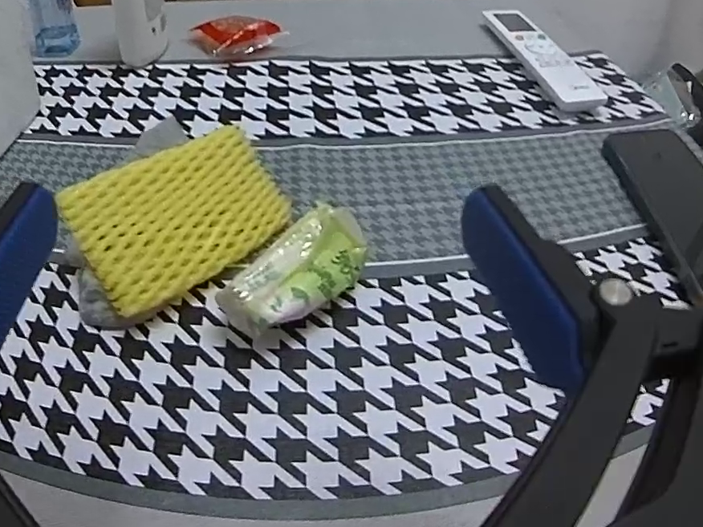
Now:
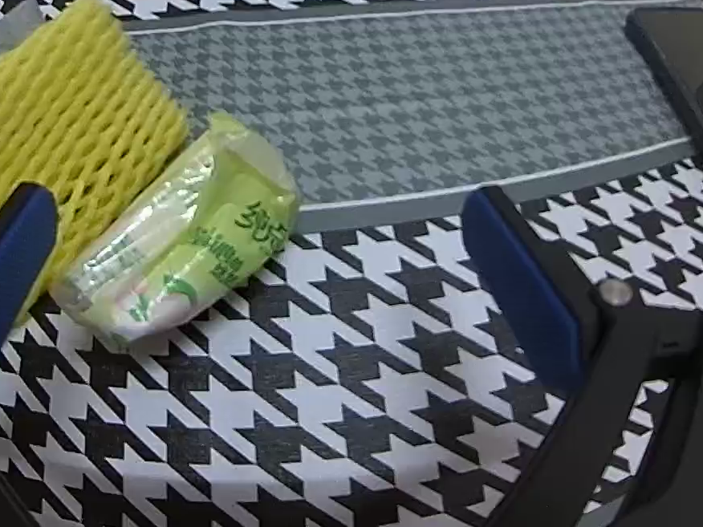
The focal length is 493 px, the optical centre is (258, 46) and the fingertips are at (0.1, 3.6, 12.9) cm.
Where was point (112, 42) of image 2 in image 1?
[243, 153]
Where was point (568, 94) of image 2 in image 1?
[550, 197]
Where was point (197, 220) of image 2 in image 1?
[310, 257]
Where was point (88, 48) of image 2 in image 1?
[227, 154]
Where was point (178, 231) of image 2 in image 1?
[299, 263]
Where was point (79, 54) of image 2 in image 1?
[224, 159]
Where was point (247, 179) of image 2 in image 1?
[340, 235]
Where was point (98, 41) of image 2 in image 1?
[234, 151]
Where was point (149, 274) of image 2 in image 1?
[282, 286]
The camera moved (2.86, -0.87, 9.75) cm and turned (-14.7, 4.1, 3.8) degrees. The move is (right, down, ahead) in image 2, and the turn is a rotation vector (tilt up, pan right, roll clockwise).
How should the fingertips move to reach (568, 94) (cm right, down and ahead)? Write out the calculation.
In image 1: (550, 197)
Lens distortion: too large to triangulate
Estimated depth ≈ 18.8 cm
Right of the camera ≈ 13.9 cm
Down from the camera ≈ 2.2 cm
Offset = (right, down, depth) − fingertips = (13.9, 2.2, 18.8) − (0.1, 3.6, 12.9) = (13.8, -1.4, 5.9) cm
Between the fingers? no
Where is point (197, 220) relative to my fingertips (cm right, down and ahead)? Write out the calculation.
In image 1: (310, 257)
Lens distortion: too large to triangulate
Estimated depth ≈ 12.5 cm
Right of the camera ≈ -1.6 cm
Down from the camera ≈ 4.6 cm
Offset = (right, down, depth) − fingertips = (-1.6, 4.6, 12.5) − (0.1, 3.6, 12.9) = (-1.7, 1.0, -0.4) cm
Between the fingers? yes
